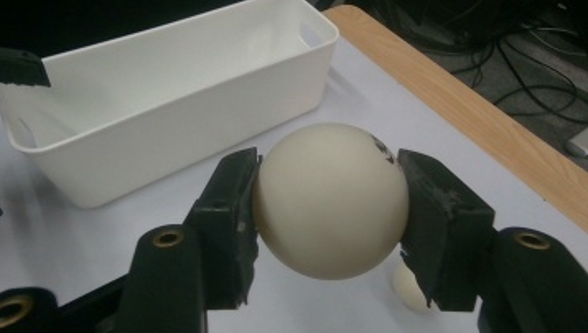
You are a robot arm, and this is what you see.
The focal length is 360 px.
Operator: Which is at a greater distance from the camera, the spot at pixel 308,299 or the spot at pixel 22,10?
A: the spot at pixel 22,10
B: the spot at pixel 308,299
Robot: A: the spot at pixel 22,10
Operator: I need to know which of the empty white bin at 165,86 and the ball at 330,201 is farther from the camera.
A: the empty white bin
B: the ball
Robot: A: the empty white bin
Operator: Who is nearer to the camera, the spot at pixel 269,94 or the spot at pixel 4,104?
A: the spot at pixel 4,104
B: the spot at pixel 269,94
Robot: A: the spot at pixel 4,104
